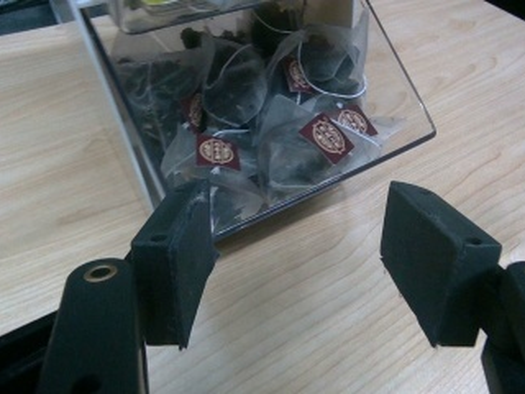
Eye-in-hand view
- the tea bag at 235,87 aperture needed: 3 cm.
